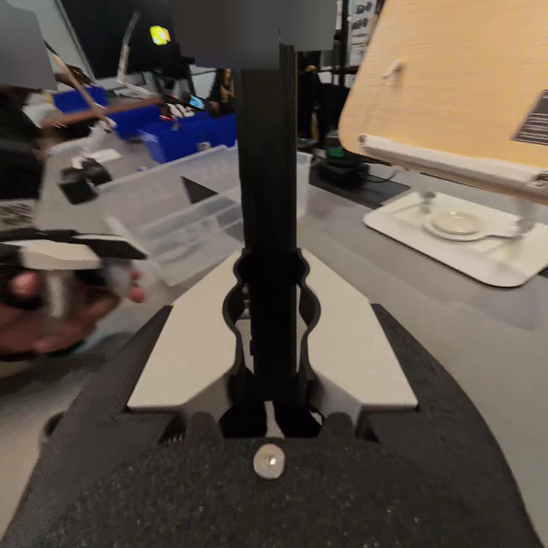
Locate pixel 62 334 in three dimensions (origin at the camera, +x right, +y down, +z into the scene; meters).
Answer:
(-0.198, 0.057, 0.249)

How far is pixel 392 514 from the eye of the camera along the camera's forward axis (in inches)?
1.66

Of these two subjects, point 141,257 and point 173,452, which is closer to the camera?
point 173,452

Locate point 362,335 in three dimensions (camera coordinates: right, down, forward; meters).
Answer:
(0.027, 0.019, 0.081)

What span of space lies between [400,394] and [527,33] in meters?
0.347

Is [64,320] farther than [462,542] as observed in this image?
Yes

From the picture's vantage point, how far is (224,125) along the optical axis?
0.906 meters

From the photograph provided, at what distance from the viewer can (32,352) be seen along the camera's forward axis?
0.270 m

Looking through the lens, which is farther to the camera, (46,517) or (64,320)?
(64,320)

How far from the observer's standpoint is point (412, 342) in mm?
79

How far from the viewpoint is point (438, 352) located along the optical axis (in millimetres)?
248

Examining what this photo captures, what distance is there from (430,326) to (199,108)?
3.742 feet

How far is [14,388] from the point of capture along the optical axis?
27.8 centimetres

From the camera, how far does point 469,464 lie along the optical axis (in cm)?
5.2

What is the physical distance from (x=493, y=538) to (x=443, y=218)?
0.437 metres

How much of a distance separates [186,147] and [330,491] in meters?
0.974

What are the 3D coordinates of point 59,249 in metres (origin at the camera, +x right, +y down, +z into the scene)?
(-0.156, -0.017, 0.195)

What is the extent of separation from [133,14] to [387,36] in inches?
148.02

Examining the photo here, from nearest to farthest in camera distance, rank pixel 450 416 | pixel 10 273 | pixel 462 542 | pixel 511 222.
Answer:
pixel 462 542 → pixel 450 416 → pixel 10 273 → pixel 511 222

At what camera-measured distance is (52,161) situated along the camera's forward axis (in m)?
1.190

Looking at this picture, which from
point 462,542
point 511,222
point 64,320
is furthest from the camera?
point 511,222

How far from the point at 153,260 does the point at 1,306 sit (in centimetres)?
14.2

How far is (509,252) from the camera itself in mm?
333
